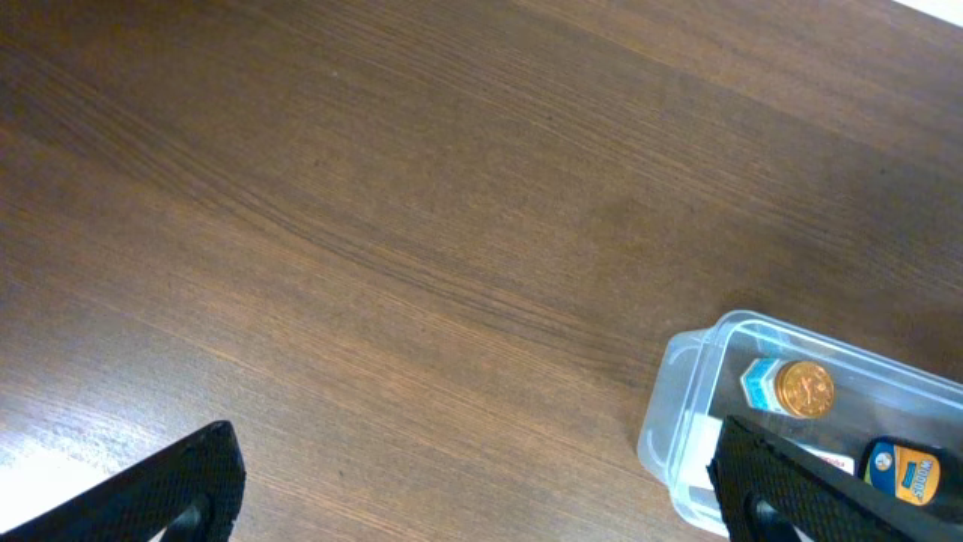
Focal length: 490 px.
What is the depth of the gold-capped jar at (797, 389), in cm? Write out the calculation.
Actual span ~ 4.2 cm
Edge pixels: (774, 389), (834, 389)
Span in the image = 834 - 774 = 60 px
Depth = focal length * actual span / span in the image = 490 * 4.2 / 60 = 34.3 cm
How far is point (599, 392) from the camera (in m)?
0.390
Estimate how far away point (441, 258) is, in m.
0.399
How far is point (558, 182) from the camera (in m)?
0.413
